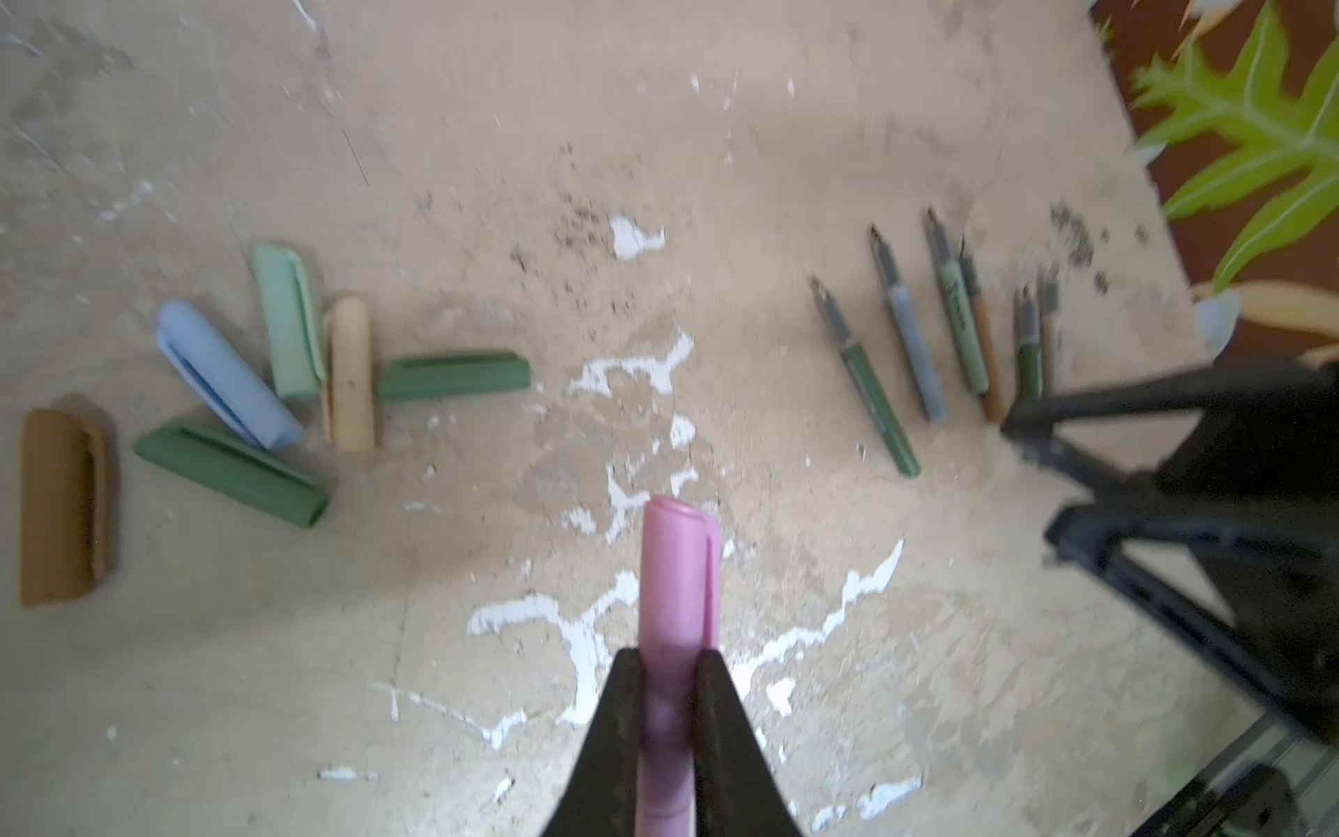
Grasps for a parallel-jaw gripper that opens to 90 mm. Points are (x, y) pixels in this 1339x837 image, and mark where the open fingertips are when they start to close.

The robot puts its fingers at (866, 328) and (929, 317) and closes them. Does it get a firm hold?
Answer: Yes

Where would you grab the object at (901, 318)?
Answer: [[872, 343], [935, 332]]

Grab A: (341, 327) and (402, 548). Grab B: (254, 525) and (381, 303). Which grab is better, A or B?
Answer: B

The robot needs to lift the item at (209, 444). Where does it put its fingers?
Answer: [[244, 522], [377, 300]]

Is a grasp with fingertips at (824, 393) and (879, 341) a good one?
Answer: Yes

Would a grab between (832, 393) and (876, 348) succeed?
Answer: Yes

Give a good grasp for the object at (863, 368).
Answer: [[839, 413], [892, 376]]

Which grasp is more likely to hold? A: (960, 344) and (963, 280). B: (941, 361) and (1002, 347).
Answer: B

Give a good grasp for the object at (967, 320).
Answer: [[917, 294], [996, 303]]

